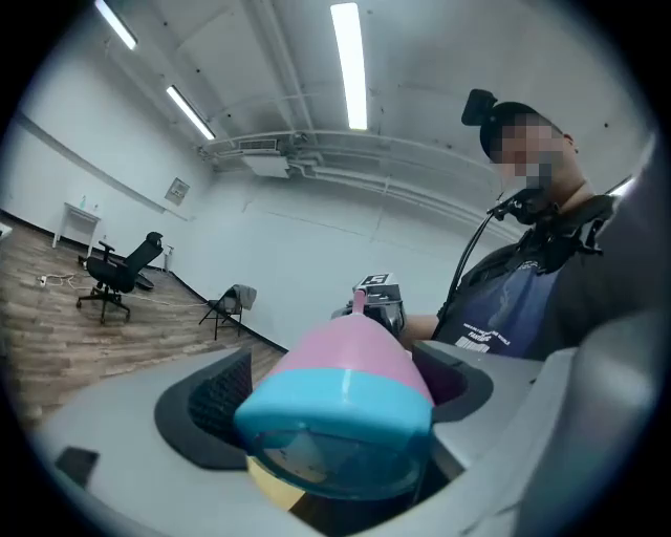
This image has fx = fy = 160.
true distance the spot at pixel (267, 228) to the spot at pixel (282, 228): 1 foot
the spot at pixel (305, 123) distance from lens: 7 feet
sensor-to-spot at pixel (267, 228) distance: 10 feet
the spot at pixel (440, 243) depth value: 8 feet
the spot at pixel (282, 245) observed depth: 9 feet
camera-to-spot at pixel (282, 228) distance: 10 feet
